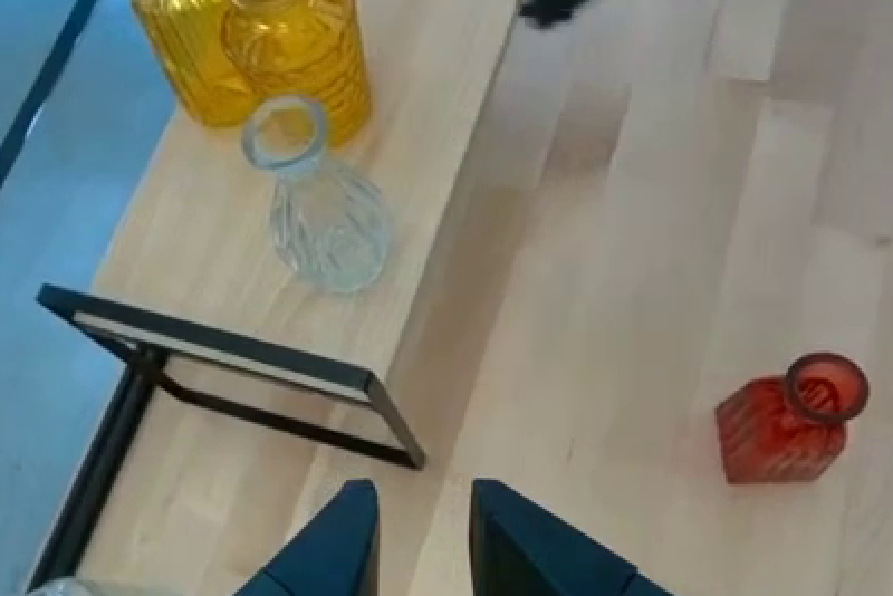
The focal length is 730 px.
In a mirror-image copy of this picture, where would the yellow vase seen at (289, 27) be relative to the red vase seen at (784, 416): right or left?
=> right
Where, left or right, would the yellow vase seen at (289, 27) be in a top-bottom flipped copy of the picture?
=> left
Which of the image's two halves, left or right, should you print if you want the red vase seen at (784, 416) out of the print?
=> left
Which has less clearance from the photo's top edge, the yellow vase seen at (289, 27) or the red vase seen at (784, 416)?
=> the yellow vase
